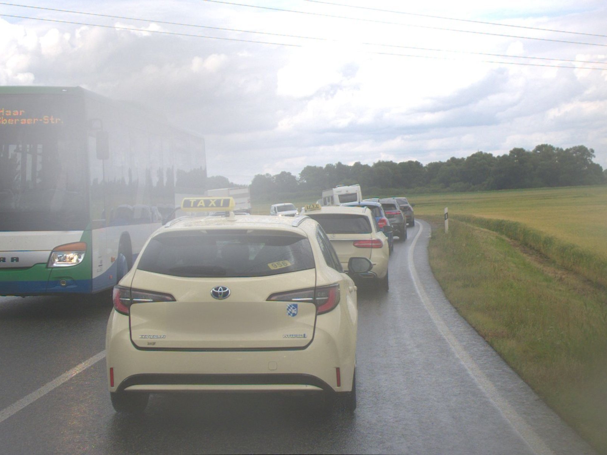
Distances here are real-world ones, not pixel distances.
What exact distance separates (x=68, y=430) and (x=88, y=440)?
0.17 m

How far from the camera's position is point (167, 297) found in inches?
327

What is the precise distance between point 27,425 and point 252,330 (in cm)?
190

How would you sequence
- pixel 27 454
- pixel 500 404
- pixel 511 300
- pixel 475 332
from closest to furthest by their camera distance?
1. pixel 27 454
2. pixel 500 404
3. pixel 475 332
4. pixel 511 300

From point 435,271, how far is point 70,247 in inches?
475

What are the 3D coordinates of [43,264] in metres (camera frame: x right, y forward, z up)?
(-3.52, 17.61, -0.50)

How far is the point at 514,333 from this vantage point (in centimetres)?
1482

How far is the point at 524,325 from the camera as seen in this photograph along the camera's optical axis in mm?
16153

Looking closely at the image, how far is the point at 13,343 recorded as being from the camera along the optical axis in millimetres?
14474

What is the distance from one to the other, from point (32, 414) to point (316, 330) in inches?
98.3

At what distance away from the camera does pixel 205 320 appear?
8338 mm

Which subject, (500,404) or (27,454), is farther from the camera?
(500,404)

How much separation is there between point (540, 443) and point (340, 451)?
1295 millimetres

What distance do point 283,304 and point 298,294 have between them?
0.38 ft

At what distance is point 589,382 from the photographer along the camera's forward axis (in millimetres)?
11020

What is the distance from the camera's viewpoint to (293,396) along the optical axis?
8219mm

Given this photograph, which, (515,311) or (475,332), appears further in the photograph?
(515,311)

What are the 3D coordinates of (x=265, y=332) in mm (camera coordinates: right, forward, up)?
(-241, 8245, -662)

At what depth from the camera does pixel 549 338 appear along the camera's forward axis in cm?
1404

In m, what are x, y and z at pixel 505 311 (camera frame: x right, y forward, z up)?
(2.79, 17.93, -1.15)

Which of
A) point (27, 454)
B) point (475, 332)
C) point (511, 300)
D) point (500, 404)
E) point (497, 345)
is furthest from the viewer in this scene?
point (511, 300)

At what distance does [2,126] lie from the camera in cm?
1795
